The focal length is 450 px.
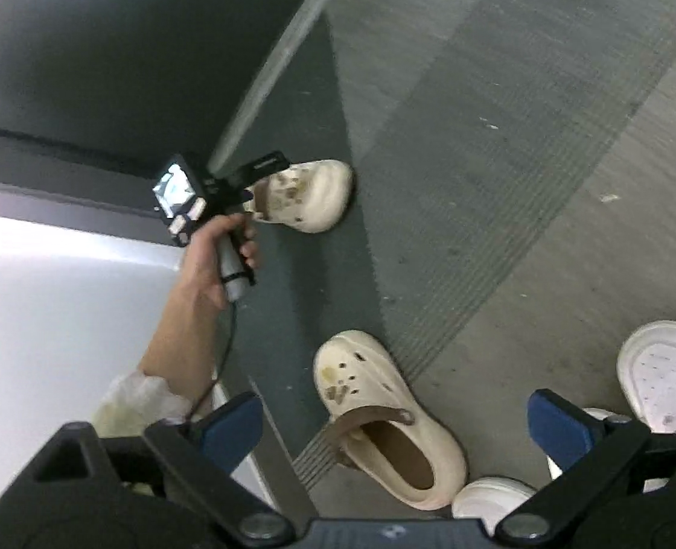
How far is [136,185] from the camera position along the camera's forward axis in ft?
2.91

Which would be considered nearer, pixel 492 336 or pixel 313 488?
pixel 492 336

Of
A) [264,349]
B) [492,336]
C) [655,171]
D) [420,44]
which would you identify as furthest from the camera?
[264,349]

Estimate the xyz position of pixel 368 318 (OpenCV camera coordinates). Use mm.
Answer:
(38, 55, 562)

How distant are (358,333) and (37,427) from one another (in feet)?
1.74

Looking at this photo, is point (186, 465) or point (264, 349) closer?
point (186, 465)

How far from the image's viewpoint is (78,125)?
0.74 metres

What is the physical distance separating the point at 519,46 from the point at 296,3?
53.0 centimetres

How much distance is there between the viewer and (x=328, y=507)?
588mm

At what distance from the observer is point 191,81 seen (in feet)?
2.61

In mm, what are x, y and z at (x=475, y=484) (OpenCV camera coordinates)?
(138, 217, 409)

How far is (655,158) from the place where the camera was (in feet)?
1.02

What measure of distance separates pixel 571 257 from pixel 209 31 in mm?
745

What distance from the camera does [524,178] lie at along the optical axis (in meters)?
0.41

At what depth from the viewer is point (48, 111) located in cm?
68.5

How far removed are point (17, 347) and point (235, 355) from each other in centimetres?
42.5

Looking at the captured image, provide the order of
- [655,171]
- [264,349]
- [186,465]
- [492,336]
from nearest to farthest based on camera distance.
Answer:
[186,465], [655,171], [492,336], [264,349]

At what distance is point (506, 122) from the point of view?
43.6 cm

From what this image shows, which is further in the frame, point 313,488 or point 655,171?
point 313,488

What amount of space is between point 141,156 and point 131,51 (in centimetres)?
22.8

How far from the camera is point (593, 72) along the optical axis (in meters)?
0.36

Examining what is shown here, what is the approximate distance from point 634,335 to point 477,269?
181mm

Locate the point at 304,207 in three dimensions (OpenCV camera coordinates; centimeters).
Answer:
(-4.6, -9.0, 60.2)
